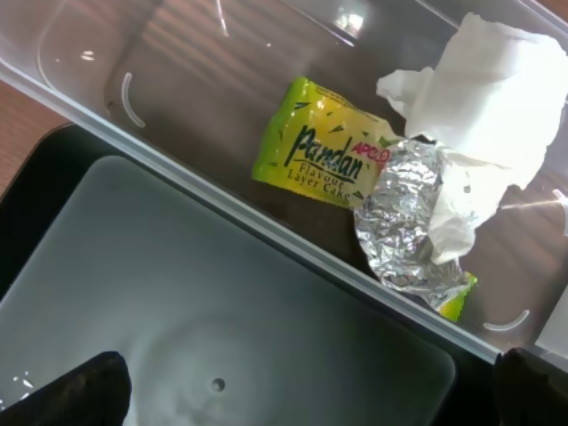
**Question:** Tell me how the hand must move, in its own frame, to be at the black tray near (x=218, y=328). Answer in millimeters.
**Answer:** Move 54mm to the left, 90mm down and 121mm forward.

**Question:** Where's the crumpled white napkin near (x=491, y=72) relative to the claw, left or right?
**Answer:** For the crumpled white napkin near (x=491, y=72), it's right.

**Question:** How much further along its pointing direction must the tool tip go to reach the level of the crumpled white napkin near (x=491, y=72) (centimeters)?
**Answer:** 12.1cm from the fingertips.

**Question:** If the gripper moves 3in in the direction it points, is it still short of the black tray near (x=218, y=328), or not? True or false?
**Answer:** True

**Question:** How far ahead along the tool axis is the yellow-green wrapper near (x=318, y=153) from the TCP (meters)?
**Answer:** That'd be 0.145m.

